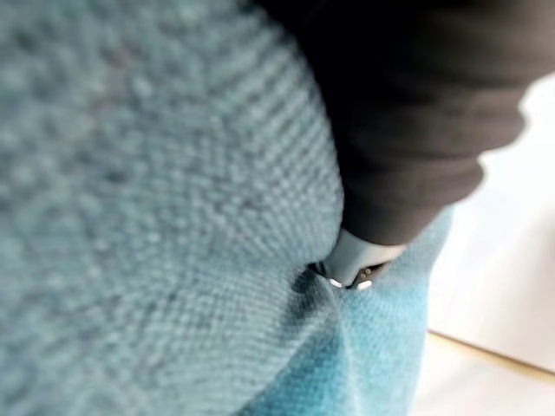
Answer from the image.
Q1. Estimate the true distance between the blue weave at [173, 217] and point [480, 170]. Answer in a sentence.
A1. The blue weave at [173, 217] and point [480, 170] sit about 2.8 in from each other.

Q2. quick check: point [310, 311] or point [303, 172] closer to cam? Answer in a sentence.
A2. Of the two, point [310, 311] and point [303, 172], the one nearest the camera is point [303, 172].

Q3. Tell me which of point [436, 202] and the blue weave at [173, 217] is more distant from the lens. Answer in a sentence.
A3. Of the two, point [436, 202] and the blue weave at [173, 217], the farther is point [436, 202].

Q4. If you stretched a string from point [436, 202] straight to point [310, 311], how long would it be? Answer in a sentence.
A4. The actual distance between point [436, 202] and point [310, 311] is close to 1.9 in.

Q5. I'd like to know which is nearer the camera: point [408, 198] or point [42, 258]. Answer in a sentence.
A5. Of the two, point [408, 198] and point [42, 258], the one nearest the camera is point [42, 258].

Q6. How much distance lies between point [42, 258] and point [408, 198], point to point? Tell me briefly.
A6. The distance from point [42, 258] to point [408, 198] is 2.9 in.

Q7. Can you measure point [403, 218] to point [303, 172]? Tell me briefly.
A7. Point [403, 218] and point [303, 172] are 1.2 in apart.

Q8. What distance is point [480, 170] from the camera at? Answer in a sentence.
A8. The distance from the camera to point [480, 170] comes out to 2.6 in.

